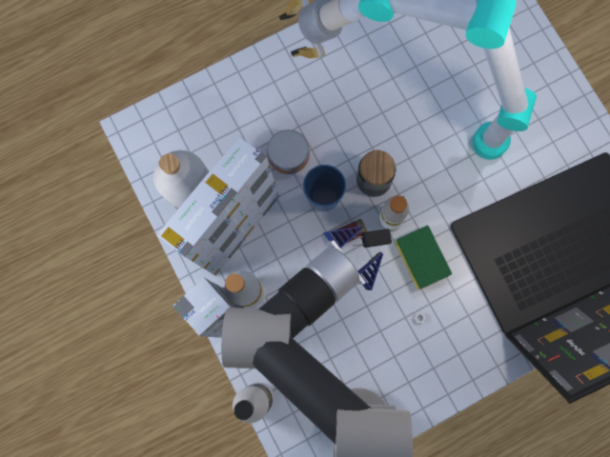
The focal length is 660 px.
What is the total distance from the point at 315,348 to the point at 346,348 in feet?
0.19

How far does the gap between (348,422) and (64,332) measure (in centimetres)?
142.9

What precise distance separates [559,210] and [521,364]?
0.31m

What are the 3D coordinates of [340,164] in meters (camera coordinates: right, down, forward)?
(0.072, -0.130, 1.337)

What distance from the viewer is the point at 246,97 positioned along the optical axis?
1.37m

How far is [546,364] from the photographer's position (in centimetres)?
114.4

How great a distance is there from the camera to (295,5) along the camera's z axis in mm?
1107

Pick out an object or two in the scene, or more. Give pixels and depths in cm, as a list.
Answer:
- box (223, 208): 103.2 cm
- laptop (586, 280): 126.8 cm
- can (288, 151): 130.9 cm
- jar (376, 173): 122.6 cm

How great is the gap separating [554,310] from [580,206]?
21.8 centimetres

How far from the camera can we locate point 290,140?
1.31 m

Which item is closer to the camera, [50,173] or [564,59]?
[564,59]

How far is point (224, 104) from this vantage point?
4.485ft

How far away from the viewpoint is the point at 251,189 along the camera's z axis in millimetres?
1098

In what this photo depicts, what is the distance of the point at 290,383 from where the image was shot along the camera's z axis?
91.9 centimetres

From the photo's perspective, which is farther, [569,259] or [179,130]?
[179,130]

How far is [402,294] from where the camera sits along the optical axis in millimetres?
1287

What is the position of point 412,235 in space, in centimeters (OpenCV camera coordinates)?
(20.8, 1.4, 127.7)
